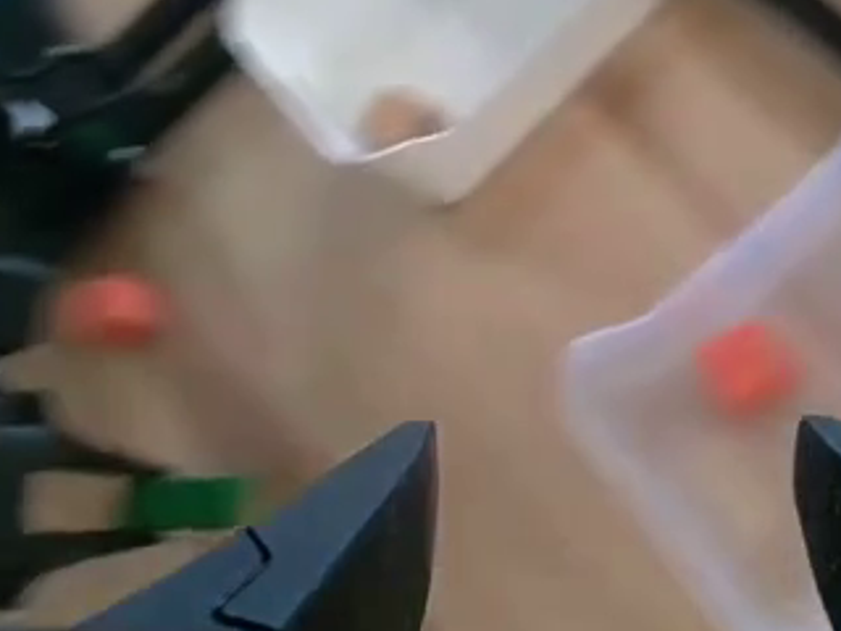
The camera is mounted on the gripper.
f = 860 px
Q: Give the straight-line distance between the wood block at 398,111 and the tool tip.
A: approximately 359 millimetres
